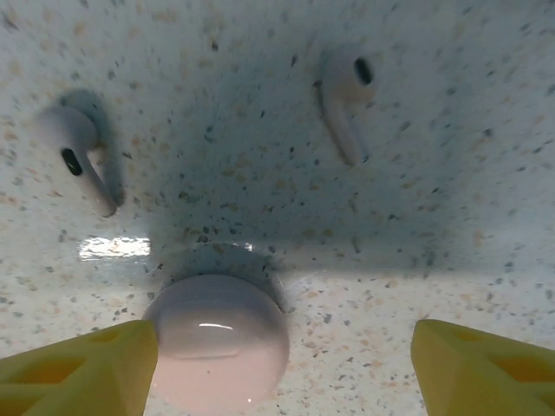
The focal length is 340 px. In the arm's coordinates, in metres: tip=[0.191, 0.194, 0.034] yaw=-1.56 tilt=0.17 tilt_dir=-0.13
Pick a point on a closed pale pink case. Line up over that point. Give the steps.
Closed pale pink case: pixel (218, 347)
Spot straight below the gripper: (282, 303)
Offset right in the image: about -0.020 m
Offset up in the image: about -0.008 m
Image right, in the arm's axes = (cos(yaw), sin(yaw)) = (cos(-1.56), sin(-1.56)) = (0.011, -1.000)
Image up, in the arm's axes = (-sin(yaw), cos(yaw)) = (1.000, 0.011)
Move = offset right * image right + offset up * image up = -0.020 * (0.011, -1.000) + (-0.008) * (1.000, 0.011) = (-0.008, 0.020) m
Goal = tip + move = (0.191, 0.194) + (-0.008, 0.020) = (0.183, 0.214) m
Length of the move = sqrt((-0.008)^2 + 0.020^2) = 0.022 m
Lined up already (within 0.02 m)? 0.022 >= 0.02, so no
